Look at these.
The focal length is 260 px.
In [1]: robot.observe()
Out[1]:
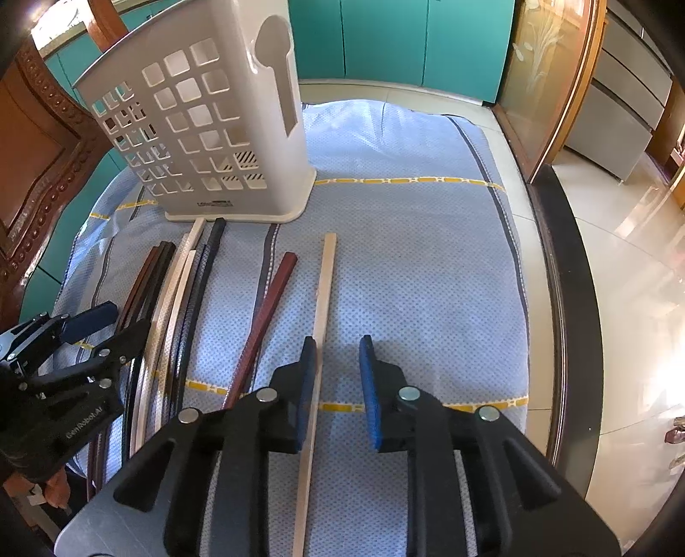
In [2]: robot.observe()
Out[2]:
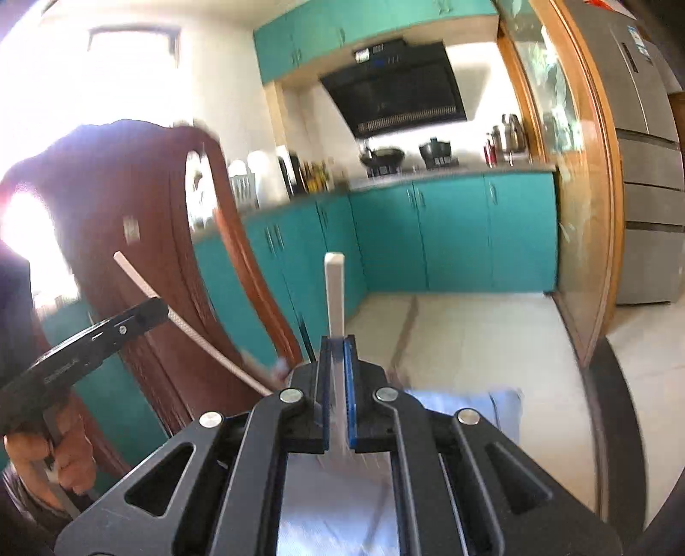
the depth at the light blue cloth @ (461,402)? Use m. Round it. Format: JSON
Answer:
{"answer_m": 0.37}
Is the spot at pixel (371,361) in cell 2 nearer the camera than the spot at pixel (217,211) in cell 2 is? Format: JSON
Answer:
{"answer": false}
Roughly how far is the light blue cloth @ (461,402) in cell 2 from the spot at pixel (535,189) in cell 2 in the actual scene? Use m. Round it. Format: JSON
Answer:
{"answer_m": 1.30}
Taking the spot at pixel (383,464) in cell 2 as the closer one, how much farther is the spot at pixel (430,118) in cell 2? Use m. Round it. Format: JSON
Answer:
{"answer_m": 1.29}
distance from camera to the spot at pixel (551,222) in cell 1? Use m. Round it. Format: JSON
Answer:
{"answer_m": 0.68}
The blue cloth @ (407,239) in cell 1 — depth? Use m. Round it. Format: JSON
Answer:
{"answer_m": 0.16}
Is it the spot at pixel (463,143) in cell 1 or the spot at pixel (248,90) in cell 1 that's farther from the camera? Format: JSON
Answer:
{"answer": "spot at pixel (463,143) in cell 1"}
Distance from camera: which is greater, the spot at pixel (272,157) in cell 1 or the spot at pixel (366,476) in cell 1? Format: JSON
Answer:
{"answer": "spot at pixel (272,157) in cell 1"}
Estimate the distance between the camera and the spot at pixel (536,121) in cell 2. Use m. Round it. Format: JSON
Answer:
{"answer_m": 1.12}
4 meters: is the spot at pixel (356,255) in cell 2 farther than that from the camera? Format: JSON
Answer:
{"answer": false}
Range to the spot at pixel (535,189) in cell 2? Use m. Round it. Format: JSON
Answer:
{"answer_m": 1.08}
